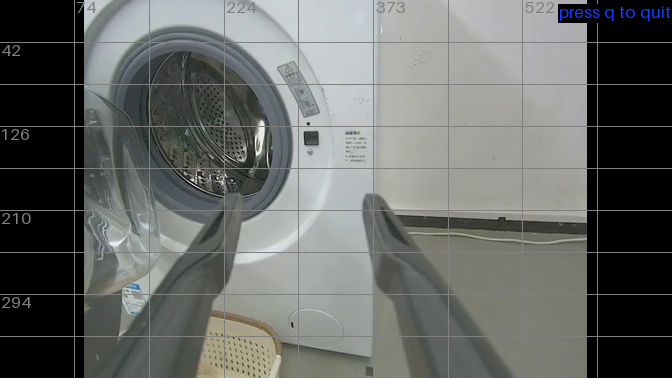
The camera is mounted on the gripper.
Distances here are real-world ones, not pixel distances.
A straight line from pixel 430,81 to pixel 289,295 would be 693 mm long.
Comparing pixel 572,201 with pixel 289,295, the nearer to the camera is pixel 289,295.
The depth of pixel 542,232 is 1023 mm.
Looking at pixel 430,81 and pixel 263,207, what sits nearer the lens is pixel 263,207.
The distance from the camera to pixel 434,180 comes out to 1010 mm.
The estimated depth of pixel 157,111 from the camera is 584 mm.
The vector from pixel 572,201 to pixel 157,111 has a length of 1164 mm.
